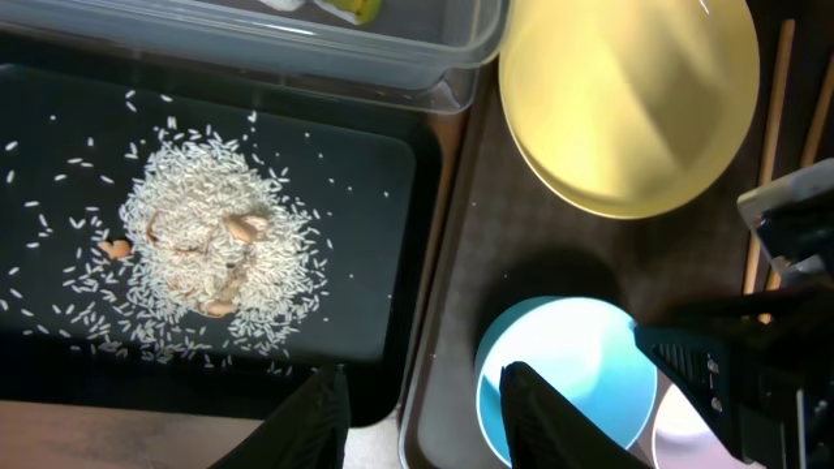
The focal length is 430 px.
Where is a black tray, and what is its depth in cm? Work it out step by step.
Position in the image: (68, 84)
Opposite edges: (196, 412), (222, 76)
Span in pixels = √((222 - 196)² + (412 - 76)²) = 337 px
Actual span ≈ 20.7 cm
Depth = focal length × actual span / span in pixels = 430 × 20.7 / 337 = 26.4 cm
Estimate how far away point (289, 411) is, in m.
0.072
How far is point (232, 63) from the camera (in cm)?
24.5
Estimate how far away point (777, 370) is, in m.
0.161
